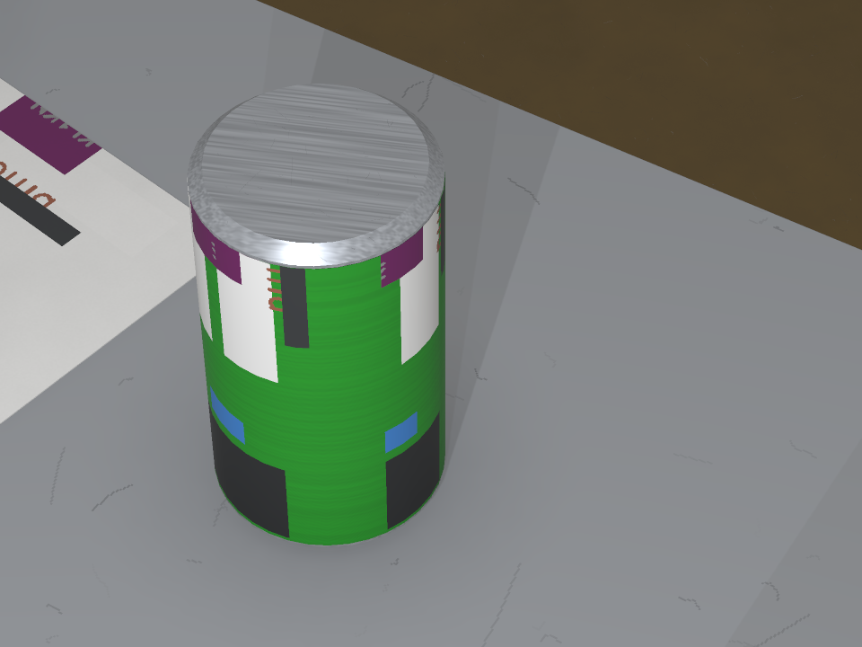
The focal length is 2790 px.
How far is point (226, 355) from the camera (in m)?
0.733
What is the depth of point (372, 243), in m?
0.694
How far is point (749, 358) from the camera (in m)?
0.828
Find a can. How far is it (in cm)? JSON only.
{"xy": [322, 310], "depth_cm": 70.4}
